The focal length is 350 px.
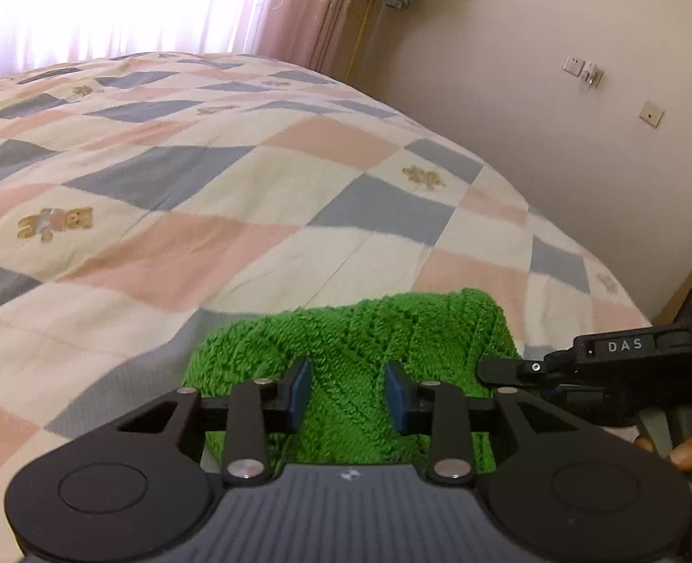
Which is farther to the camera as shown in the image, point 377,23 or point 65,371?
point 377,23

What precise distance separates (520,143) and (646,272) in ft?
2.61

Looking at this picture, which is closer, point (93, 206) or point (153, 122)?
point (93, 206)

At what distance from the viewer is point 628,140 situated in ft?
3.15

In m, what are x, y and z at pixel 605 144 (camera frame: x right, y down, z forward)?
(1.037, -0.554, 1.050)

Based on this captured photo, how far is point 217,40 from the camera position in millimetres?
1303

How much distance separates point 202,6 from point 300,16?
512 millimetres

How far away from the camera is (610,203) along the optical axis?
1.10 meters

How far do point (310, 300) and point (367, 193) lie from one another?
182 millimetres

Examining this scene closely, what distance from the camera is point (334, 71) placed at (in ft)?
5.77

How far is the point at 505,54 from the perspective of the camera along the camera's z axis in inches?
48.95

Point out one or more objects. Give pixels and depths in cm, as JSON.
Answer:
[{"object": "plain cream wall", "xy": [521, 98], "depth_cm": 127.9}, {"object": "socket plate", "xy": [573, 66], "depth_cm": 102.8}]

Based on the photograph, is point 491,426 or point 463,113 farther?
point 463,113

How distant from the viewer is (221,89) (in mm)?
633

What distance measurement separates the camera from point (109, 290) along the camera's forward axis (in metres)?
0.21

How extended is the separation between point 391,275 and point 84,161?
1.240 feet

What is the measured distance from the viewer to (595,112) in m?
1.04

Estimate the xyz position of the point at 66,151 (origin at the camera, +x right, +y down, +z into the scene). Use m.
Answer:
(-0.364, -0.168, 0.326)
